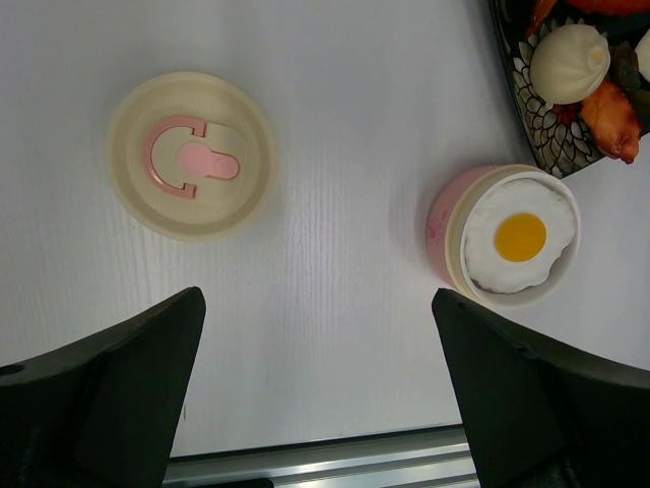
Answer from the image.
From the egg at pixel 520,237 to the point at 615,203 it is 156 millimeters.
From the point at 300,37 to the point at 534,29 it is 185 millimeters.
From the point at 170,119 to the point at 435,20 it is 214 millimeters.
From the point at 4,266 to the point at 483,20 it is 404 millimeters.
